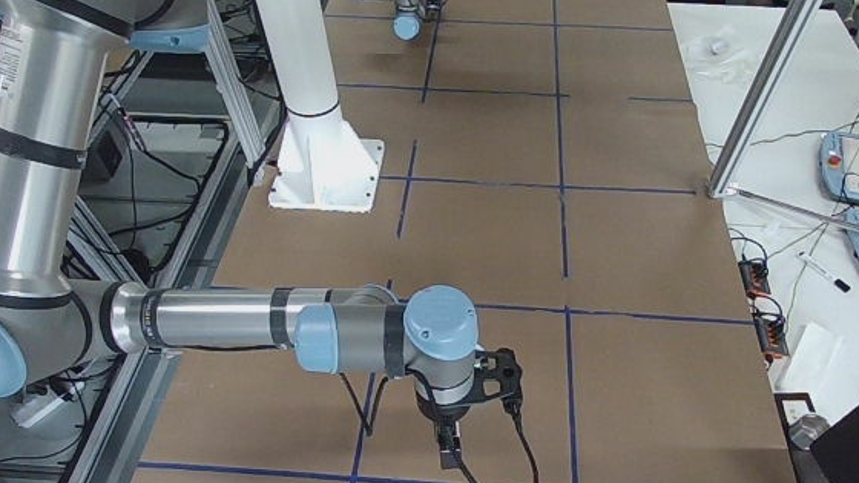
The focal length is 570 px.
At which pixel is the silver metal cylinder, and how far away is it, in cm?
(803, 433), 108.0 cm
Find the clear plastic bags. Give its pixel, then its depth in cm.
(717, 59), 195.3 cm
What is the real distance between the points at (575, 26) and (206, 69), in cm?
126.5
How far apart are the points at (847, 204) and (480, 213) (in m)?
1.032
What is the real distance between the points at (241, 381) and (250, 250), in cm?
35.5
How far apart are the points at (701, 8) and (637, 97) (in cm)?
84.3
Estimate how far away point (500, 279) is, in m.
1.290
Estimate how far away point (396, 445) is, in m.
1.058
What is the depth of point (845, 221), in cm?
151.9
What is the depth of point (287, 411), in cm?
110.0
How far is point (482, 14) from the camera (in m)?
1.981
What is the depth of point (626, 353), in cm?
118.2
